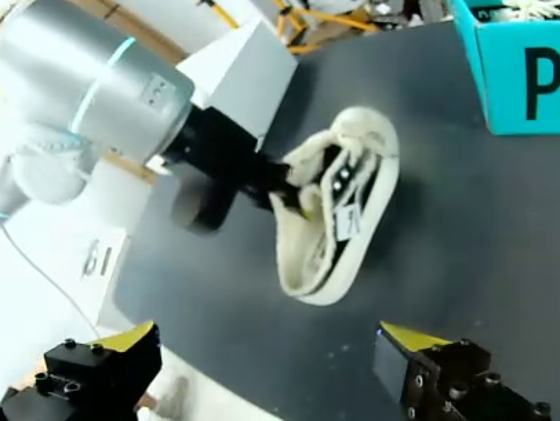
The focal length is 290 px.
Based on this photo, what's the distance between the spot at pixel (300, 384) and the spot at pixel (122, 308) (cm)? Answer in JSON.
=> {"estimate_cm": 52.6}
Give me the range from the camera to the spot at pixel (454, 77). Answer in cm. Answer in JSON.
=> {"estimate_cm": 34.9}
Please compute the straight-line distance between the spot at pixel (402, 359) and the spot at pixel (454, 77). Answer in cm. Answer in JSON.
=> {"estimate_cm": 42.6}
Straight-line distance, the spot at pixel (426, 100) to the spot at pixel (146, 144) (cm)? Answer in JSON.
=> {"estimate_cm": 36.8}
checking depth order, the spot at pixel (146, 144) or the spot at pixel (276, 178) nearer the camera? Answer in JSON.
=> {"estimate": "spot at pixel (146, 144)"}
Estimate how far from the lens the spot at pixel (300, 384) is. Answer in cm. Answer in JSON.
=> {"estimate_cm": 29.3}
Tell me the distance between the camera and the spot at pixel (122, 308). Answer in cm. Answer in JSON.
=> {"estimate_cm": 61.7}
